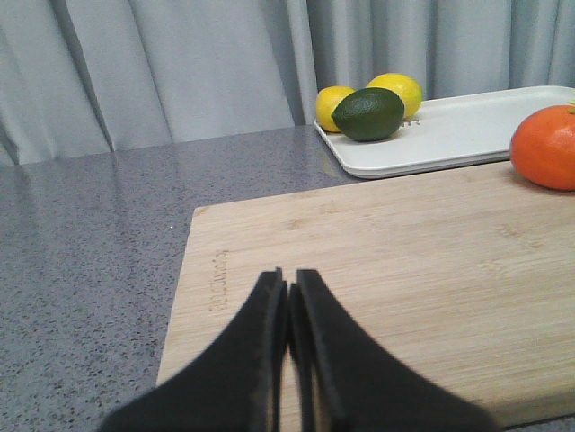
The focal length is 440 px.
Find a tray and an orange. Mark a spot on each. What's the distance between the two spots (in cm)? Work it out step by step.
Tray: at (467, 130), depth ≈ 55.1 cm
Orange: at (545, 147), depth ≈ 32.0 cm
Difference in the image plane ≈ 6.0 cm
Depth difference = 55.1 − 32.0 = 23.1 cm
Straight-line distance = √(difference in the image plane² + depth difference²) = √(6.0² + 23.1²) = 23.9 cm
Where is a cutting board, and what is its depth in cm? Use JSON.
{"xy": [378, 271], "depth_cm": 26.0}
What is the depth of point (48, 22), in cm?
58.6
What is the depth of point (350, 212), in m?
0.338
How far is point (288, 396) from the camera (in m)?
0.178
